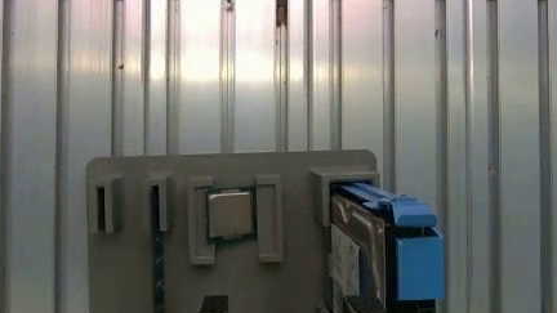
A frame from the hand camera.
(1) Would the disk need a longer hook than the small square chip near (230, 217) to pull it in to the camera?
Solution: no
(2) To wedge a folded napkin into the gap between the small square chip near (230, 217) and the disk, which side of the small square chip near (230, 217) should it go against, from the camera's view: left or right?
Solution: right
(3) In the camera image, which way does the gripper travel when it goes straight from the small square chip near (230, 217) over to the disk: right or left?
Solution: right
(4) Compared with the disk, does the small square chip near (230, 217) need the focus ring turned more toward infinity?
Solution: yes
